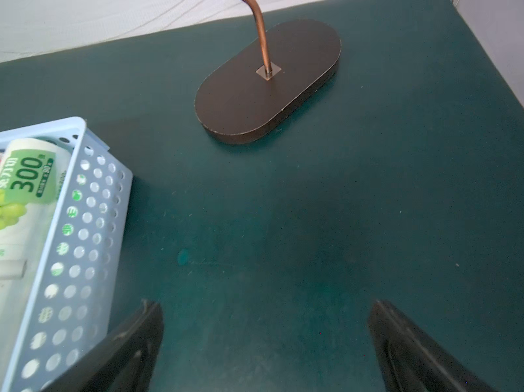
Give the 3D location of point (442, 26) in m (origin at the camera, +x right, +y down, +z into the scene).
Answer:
(0.259, -0.228, 0.314)

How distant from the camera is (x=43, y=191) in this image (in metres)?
0.201

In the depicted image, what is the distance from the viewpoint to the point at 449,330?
0.182 metres

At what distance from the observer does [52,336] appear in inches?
6.34

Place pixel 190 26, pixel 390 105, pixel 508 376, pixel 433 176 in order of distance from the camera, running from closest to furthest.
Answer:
pixel 508 376, pixel 433 176, pixel 390 105, pixel 190 26

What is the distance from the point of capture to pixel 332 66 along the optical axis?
289mm

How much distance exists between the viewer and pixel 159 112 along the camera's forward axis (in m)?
0.325

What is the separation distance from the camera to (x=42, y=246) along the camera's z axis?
7.62 inches

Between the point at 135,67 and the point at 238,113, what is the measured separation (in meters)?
0.240

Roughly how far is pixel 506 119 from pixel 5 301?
49.5 cm

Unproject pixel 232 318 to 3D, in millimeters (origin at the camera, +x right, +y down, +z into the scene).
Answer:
(-27, 106, 207)

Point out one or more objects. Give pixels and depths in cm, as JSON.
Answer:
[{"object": "basket wall", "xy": [76, 254], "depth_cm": 18.9}, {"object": "dark oval stand", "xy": [267, 81], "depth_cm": 29.5}, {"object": "white roll", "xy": [2, 236], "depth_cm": 17.3}]

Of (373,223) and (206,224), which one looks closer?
(373,223)

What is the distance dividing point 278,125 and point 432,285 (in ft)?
0.726

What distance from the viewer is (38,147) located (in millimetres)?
210

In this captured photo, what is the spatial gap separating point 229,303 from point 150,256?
10.1 centimetres

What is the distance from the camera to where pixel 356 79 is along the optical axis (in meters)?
0.297

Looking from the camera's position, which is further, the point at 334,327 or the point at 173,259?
the point at 173,259
